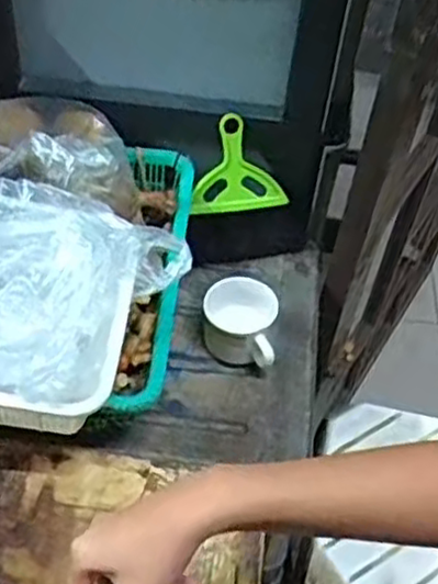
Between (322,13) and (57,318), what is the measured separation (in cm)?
49.8

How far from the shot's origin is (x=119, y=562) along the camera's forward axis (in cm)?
46.3

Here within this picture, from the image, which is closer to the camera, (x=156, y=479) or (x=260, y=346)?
(x=156, y=479)

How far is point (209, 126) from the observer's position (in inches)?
37.83

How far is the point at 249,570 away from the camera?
65.5 cm

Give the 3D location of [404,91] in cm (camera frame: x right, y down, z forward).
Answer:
(20.1, -21.8, 82.6)

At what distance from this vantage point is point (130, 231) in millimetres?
694

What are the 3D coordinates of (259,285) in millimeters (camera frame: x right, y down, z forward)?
(47, -7, 879)

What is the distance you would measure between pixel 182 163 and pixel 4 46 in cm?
25.2

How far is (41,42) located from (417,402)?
1369 millimetres

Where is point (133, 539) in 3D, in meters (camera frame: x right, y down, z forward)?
(-0.052, 0.149, 0.466)

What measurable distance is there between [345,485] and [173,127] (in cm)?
62.1

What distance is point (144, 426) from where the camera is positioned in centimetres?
81.9

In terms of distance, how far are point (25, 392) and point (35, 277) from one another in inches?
4.90

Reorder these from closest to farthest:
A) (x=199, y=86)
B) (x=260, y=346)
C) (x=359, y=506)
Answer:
(x=359, y=506)
(x=260, y=346)
(x=199, y=86)

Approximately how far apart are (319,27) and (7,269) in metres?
0.48

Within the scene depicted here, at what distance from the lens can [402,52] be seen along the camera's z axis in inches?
29.26

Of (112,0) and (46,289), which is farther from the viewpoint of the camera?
(112,0)

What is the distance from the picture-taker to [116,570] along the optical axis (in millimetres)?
462

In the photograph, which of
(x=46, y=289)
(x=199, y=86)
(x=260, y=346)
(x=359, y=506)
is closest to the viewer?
(x=359, y=506)

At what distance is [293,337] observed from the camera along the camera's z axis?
917mm

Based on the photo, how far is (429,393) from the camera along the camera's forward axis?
1.91 m

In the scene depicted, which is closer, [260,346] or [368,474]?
[368,474]
